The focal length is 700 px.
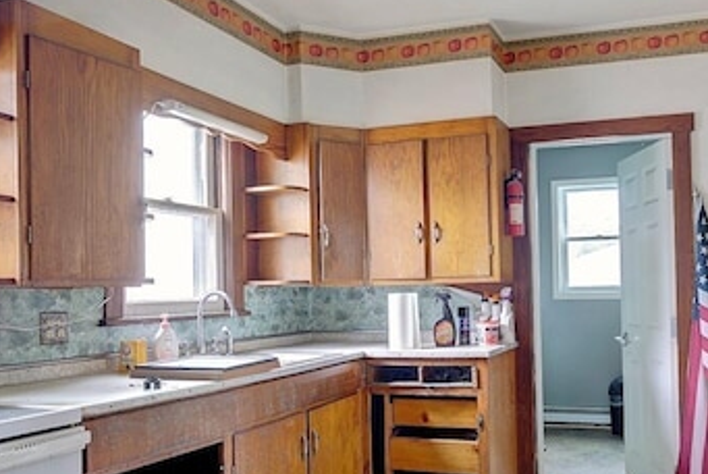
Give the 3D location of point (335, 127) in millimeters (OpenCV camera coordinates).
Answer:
(-84, -591, 3965)

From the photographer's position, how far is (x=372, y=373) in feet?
11.8

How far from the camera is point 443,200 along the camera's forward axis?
12.5 feet

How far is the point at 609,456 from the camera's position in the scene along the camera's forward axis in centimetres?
483

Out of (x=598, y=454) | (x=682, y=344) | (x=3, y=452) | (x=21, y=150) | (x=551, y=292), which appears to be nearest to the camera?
(x=3, y=452)

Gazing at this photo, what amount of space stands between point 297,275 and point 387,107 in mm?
1067

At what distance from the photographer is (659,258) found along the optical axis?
148 inches

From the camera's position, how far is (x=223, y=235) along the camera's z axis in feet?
12.1

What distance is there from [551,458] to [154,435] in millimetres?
3454

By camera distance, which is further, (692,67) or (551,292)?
(551,292)

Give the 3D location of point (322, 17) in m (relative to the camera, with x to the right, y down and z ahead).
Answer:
(-0.14, -1.15, 3.87)

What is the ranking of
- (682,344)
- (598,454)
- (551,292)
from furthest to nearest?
(551,292) > (598,454) > (682,344)

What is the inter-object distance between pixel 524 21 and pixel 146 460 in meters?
2.87

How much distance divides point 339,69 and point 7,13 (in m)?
1.98

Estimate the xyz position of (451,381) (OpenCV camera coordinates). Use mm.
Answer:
(494, 725, 3463)

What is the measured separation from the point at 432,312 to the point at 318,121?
1.25m

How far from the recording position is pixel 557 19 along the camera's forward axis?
374 cm

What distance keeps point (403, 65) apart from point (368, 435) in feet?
6.61

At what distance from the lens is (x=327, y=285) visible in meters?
4.04

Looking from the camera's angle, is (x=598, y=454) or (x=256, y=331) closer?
(x=256, y=331)

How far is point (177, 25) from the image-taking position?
3262 millimetres

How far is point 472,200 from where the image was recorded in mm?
3741

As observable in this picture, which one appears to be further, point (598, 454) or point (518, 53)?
point (598, 454)
